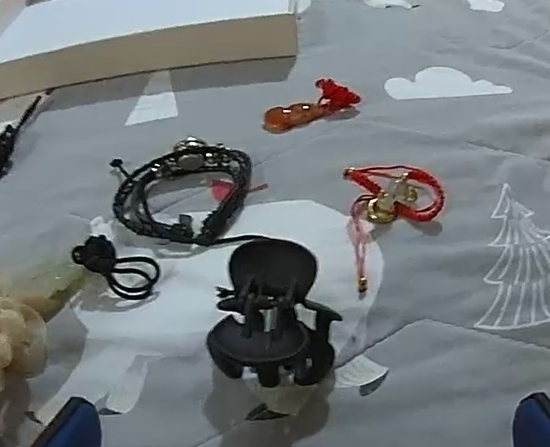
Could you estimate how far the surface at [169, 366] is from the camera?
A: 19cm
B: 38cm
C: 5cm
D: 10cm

A

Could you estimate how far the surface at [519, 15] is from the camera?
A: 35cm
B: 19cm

A

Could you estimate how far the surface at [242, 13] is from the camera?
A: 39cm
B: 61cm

A

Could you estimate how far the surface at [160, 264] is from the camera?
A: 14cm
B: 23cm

B

